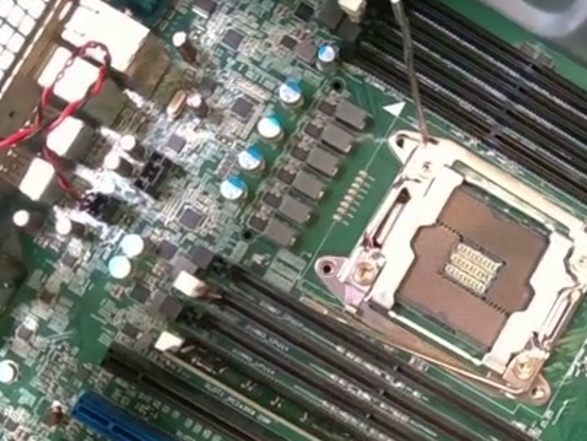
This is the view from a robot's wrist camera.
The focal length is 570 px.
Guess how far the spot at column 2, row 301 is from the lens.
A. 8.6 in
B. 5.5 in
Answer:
A.
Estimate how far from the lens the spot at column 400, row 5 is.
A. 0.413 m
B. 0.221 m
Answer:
B.
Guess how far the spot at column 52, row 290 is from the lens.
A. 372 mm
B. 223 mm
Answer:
B.
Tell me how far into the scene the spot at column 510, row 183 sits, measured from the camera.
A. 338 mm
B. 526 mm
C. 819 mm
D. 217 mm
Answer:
D.
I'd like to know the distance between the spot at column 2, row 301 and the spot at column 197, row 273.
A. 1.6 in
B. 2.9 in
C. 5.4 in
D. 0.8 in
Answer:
B.
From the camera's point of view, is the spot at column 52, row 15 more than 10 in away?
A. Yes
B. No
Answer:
B.
